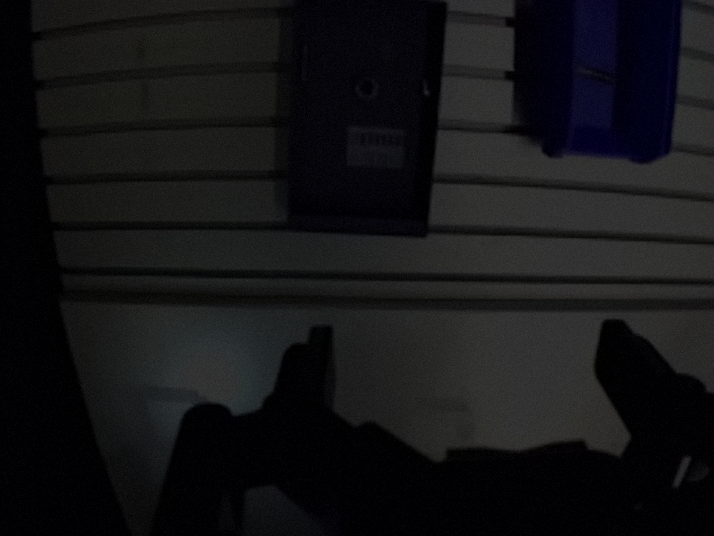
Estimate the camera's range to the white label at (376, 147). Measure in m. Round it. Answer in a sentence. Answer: Its depth is about 0.48 meters.
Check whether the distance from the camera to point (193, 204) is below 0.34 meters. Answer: Nope
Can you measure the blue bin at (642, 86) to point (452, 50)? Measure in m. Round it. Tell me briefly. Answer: About 0.18 meters apart.
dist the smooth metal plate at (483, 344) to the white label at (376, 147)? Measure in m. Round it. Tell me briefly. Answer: Approximately 0.23 meters.
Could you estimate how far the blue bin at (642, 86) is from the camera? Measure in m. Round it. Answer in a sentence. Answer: The depth is 0.42 meters.
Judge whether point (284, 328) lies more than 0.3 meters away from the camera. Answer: Yep
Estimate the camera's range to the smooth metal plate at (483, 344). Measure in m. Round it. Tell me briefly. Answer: Close to 0.55 meters.
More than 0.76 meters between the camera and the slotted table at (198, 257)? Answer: Nope
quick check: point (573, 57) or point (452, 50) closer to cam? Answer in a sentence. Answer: Point (573, 57) is nearer the lens.
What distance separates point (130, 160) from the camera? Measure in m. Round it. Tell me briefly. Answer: About 0.49 meters.
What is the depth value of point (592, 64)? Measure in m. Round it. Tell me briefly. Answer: Around 0.45 meters.
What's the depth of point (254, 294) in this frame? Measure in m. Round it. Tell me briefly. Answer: Looks like 0.54 meters.
